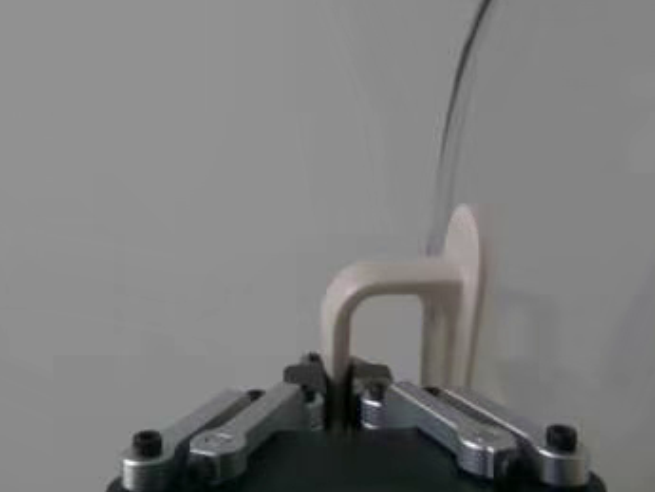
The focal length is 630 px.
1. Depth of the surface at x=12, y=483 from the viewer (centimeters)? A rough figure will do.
Around 83 cm.
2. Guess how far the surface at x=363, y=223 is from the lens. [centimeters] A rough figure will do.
The depth is 62 cm.
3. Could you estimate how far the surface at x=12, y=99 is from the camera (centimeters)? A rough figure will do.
64 cm, roughly.
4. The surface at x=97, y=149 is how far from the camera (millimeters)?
Somewhere near 643 mm.
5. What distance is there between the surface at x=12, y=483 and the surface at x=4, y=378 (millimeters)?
~166 mm
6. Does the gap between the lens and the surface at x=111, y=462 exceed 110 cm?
no
